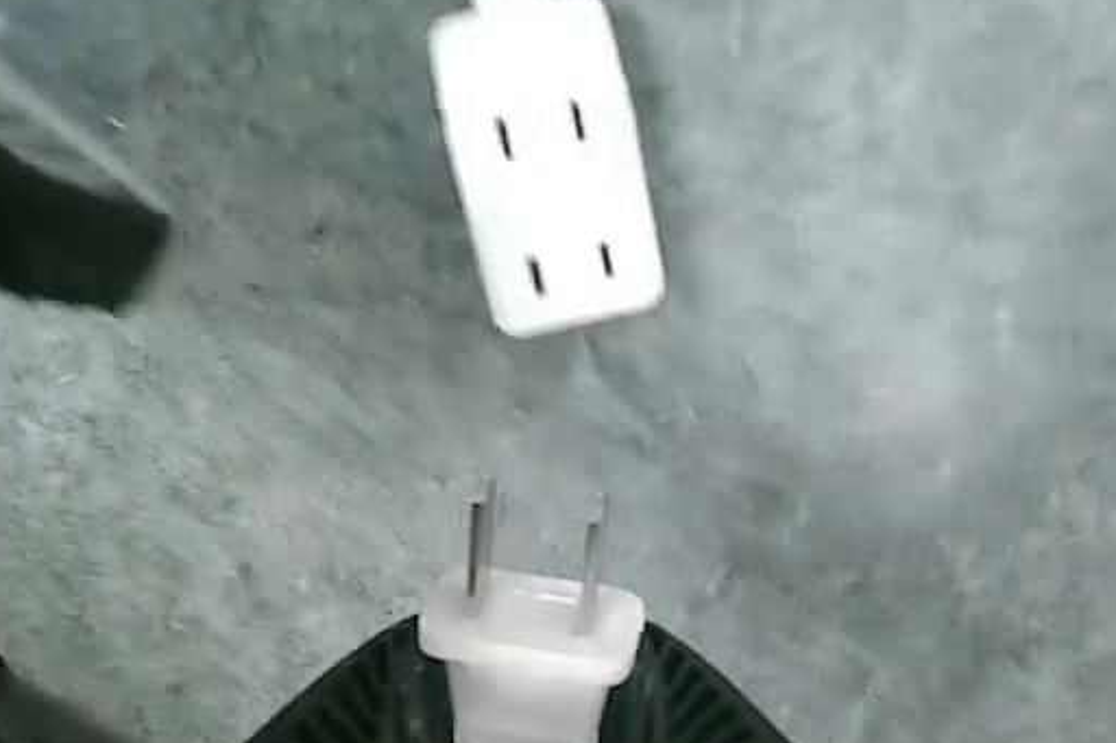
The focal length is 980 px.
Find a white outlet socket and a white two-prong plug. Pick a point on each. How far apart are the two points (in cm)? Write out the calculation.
White outlet socket: at (548, 177), depth ≈ 16.0 cm
White two-prong plug: at (528, 626), depth ≈ 12.7 cm
Difference across the image ≈ 6.9 cm
Depth difference = 16.0 − 12.7 = 3.3 cm
Total distance = √(difference across the image² + depth difference²) = √(6.9² + 3.3²) = 7.6 cm
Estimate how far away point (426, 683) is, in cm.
12.1
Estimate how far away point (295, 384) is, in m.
0.190
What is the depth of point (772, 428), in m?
0.197
